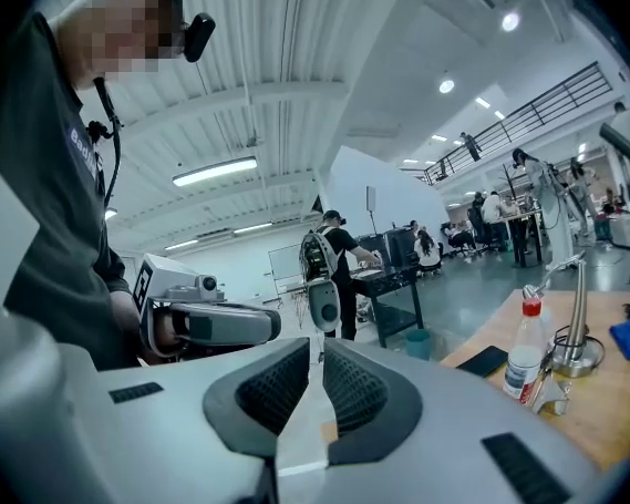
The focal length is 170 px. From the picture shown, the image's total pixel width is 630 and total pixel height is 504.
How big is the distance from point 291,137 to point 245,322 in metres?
2.645

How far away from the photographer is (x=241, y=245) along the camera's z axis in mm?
4371

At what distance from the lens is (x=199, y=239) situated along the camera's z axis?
13.674 ft

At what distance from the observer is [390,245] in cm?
315.9

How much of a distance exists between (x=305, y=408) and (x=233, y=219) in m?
4.388

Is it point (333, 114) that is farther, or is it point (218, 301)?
point (333, 114)

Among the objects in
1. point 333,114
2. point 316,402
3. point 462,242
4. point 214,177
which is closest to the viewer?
point 316,402

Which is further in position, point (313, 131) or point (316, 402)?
point (313, 131)

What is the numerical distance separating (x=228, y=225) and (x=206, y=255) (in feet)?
3.474

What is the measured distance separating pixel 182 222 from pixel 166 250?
4.363 feet

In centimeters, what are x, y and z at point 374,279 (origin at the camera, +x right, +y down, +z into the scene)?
(50.0, 22.9, 133.8)

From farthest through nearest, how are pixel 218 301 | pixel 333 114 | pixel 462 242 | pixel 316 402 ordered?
pixel 462 242 > pixel 333 114 > pixel 316 402 > pixel 218 301

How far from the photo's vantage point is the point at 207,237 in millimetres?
4214

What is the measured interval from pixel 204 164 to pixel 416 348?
134.45 inches

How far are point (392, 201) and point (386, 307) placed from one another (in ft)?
8.101

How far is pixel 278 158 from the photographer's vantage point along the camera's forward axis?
2.559 m

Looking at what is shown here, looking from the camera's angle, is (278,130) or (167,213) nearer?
(278,130)

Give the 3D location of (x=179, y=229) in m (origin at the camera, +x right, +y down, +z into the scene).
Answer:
(-3.765, -0.656, 3.929)

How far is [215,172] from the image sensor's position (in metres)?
1.915

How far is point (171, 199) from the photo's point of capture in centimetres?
260.4

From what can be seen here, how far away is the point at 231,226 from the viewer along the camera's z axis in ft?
13.888

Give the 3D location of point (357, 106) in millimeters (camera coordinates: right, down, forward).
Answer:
(466, -1636, 1527)

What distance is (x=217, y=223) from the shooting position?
13.650 ft
